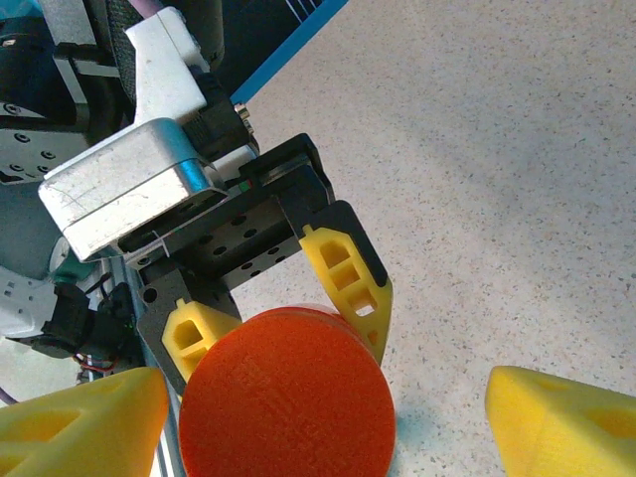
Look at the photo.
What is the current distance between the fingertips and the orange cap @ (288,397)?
1.1 centimeters

